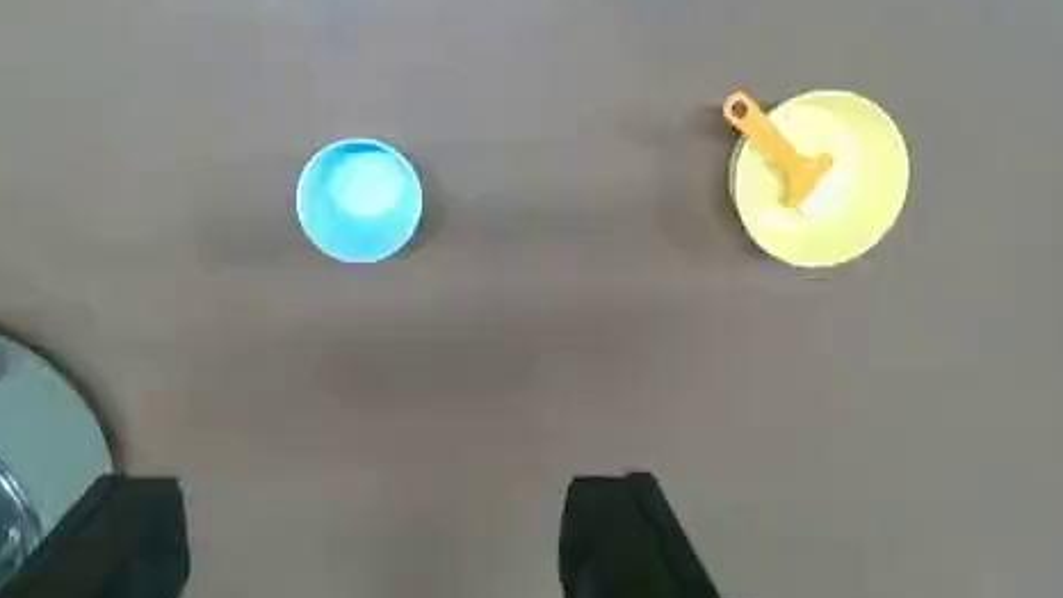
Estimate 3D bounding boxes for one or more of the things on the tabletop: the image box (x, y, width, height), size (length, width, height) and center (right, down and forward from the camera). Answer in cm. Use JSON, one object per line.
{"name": "yellow bowl", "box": [730, 91, 180, 176], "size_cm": [11.4, 11.1, 4.1], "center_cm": [19.6, -8.4, 62.9]}
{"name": "blue cup", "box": [297, 139, 125, 123], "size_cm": [7.7, 7.2, 6.9], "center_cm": [-11.3, -6.8, 57.4]}

